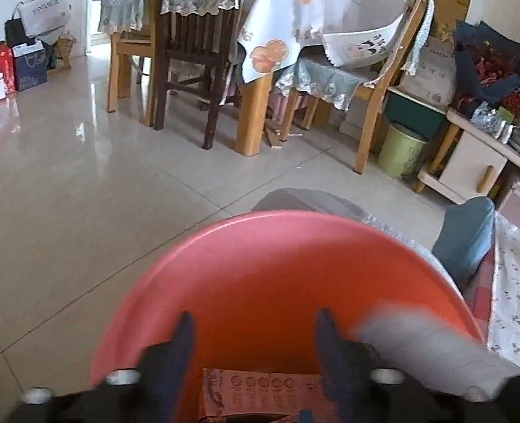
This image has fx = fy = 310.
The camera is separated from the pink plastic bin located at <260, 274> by 8.3 inches.
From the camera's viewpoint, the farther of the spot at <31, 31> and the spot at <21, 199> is the spot at <31, 31>.
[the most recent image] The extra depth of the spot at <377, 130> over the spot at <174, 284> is 53.5 inches.
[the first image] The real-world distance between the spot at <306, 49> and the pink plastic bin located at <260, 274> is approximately 50.9 inches.
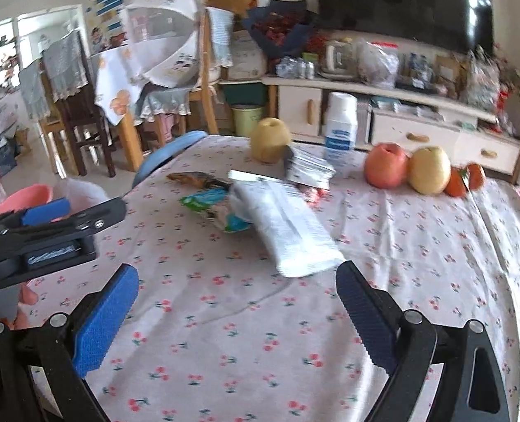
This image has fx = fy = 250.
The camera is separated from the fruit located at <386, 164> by 13.7 inches.
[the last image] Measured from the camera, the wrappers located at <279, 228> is 9.8 inches away.
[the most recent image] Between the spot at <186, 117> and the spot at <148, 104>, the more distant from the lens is the spot at <186, 117>.
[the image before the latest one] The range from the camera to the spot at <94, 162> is 45.7 inches.
